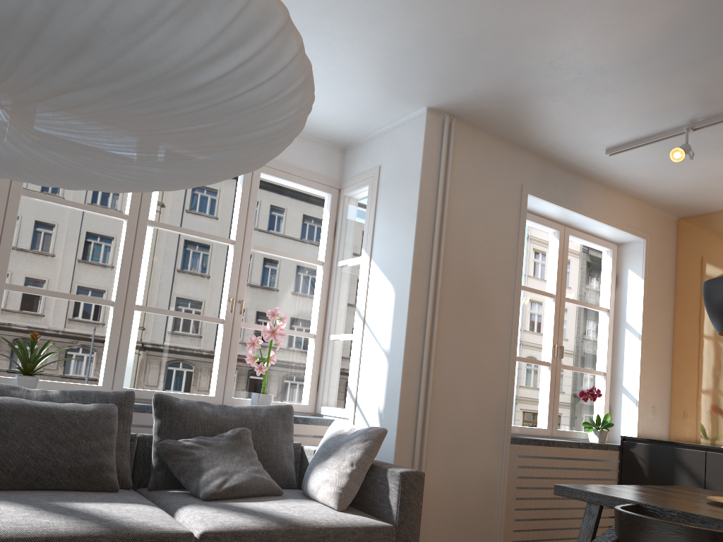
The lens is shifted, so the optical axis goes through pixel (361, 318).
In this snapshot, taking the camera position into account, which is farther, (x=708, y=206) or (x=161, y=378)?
(x=161, y=378)

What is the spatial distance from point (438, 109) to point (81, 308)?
54.7 meters

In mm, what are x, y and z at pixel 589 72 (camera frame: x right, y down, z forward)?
(1207, -1298, 3298)

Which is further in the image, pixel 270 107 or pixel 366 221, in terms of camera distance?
pixel 366 221

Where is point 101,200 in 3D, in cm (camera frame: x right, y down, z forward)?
(-2249, -1019, 5396)

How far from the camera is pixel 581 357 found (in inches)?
1941

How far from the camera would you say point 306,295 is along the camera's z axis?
2132 inches

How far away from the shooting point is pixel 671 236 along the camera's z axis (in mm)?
5363

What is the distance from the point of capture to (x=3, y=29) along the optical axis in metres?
0.95

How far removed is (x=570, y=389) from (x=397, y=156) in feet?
157

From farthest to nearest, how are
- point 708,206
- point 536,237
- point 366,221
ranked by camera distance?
point 536,237 > point 708,206 > point 366,221

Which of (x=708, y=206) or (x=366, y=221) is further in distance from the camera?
(x=708, y=206)

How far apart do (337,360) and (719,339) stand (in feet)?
86.8

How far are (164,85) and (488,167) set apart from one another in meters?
3.32

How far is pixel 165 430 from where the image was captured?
3.17m

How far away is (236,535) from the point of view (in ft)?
8.03

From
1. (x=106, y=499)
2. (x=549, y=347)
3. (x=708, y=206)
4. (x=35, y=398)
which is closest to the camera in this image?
(x=106, y=499)

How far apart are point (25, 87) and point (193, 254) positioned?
54.1m

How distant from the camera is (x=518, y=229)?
4.29m

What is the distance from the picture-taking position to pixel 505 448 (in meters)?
4.09

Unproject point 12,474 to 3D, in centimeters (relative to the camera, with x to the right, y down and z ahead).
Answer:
(-144, 65, 257)

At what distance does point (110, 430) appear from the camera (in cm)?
290

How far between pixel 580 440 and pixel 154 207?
24796 mm
